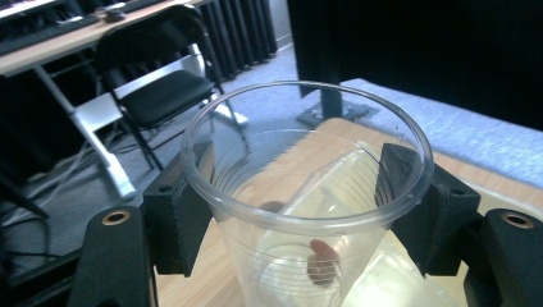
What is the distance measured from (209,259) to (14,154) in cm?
177.6

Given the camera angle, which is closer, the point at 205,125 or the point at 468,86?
the point at 205,125

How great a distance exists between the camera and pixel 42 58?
1.001 metres

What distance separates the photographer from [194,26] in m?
1.071

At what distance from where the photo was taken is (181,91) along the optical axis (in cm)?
119.4

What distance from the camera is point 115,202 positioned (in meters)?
1.370

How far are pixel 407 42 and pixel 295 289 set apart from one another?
1.359m

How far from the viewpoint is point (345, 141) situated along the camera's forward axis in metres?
0.125

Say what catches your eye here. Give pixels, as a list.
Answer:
- clear plastic cup [301,192]

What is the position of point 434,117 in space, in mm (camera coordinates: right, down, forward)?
(840, -185, 1407)

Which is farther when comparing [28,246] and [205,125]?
[28,246]

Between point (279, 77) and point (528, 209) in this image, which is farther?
point (279, 77)

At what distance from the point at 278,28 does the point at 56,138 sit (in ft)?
5.965

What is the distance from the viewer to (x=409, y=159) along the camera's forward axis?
86 millimetres

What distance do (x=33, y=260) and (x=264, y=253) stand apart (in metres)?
1.578

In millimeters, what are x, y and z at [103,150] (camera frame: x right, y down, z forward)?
(-920, -16, 1517)

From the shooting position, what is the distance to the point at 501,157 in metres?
1.138

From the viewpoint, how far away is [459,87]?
1.122 metres
